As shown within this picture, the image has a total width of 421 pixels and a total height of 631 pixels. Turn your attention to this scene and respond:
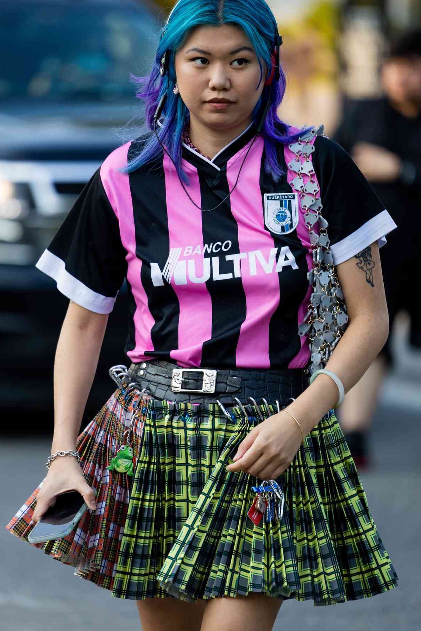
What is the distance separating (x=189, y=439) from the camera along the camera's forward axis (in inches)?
218

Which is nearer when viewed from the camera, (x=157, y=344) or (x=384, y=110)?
(x=157, y=344)

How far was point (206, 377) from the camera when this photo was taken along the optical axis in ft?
18.2

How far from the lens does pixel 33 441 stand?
585 inches

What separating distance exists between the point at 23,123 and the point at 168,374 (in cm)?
952

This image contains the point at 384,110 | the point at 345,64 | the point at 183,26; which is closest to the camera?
the point at 183,26

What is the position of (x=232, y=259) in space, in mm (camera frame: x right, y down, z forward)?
(45, -114, 5515)

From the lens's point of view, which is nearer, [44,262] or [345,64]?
[44,262]

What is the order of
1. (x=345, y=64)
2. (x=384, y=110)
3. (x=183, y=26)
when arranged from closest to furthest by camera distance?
(x=183, y=26) → (x=384, y=110) → (x=345, y=64)

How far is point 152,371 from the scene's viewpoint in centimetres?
574

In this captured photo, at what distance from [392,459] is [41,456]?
183cm

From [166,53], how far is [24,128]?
930cm

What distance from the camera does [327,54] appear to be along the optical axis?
37896 mm

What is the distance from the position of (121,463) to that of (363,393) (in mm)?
8043

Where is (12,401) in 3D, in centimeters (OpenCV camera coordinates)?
(-106, 46, 1479)

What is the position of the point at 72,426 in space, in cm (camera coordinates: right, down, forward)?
(-29, 23, 579)

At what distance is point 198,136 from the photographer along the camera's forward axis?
18.8ft

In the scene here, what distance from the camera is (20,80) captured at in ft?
53.0

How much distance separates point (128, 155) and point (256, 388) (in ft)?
2.02

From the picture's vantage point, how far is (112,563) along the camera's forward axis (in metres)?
5.68

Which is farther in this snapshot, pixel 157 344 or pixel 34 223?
pixel 34 223

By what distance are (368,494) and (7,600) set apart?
11.5ft

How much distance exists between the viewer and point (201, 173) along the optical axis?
5.67 metres
